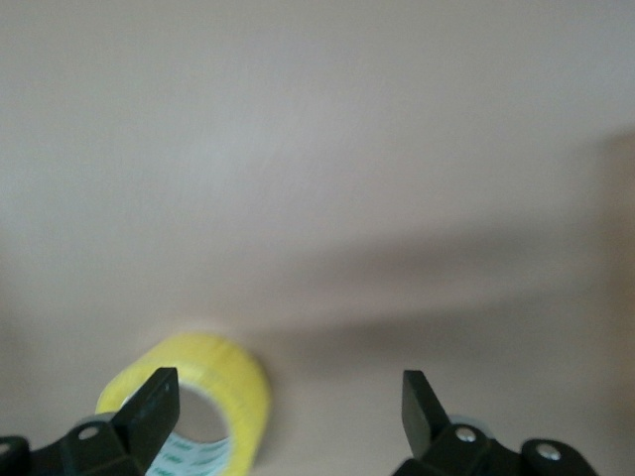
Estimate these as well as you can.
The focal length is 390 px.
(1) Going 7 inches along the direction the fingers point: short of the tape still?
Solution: no
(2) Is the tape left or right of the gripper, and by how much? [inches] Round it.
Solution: left by 2 inches
